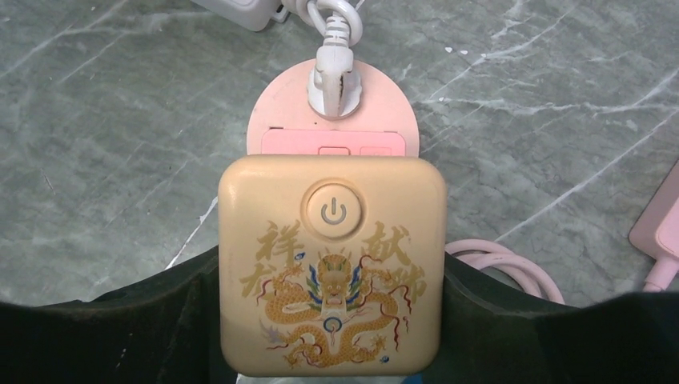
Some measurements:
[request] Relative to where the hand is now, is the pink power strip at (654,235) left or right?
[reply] right
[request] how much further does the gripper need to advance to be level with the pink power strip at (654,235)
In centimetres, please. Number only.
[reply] 2.7
